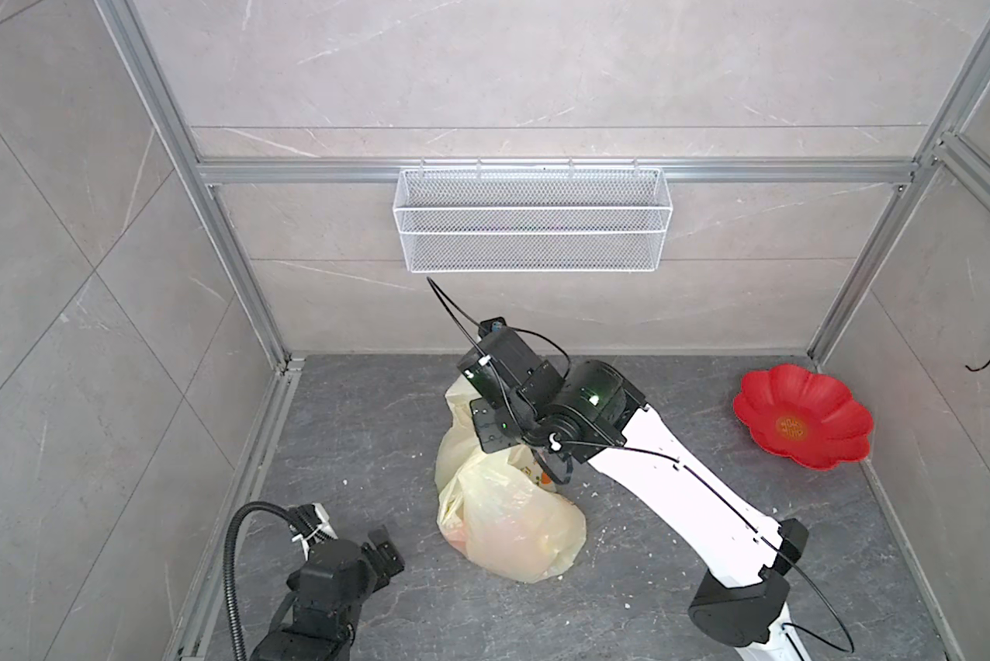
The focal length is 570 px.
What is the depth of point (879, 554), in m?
0.944
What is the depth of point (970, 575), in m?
0.865
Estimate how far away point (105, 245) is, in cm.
75.7
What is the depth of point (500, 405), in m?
0.548
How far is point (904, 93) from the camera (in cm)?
85.6
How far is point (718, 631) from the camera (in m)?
0.565
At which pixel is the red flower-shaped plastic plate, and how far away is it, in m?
(808, 418), 1.123 m
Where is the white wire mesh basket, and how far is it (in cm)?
(619, 226), 89.8 cm
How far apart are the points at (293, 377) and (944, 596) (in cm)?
128.2
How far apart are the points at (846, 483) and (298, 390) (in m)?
1.084
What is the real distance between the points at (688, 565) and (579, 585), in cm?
18.5
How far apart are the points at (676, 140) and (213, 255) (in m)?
0.826
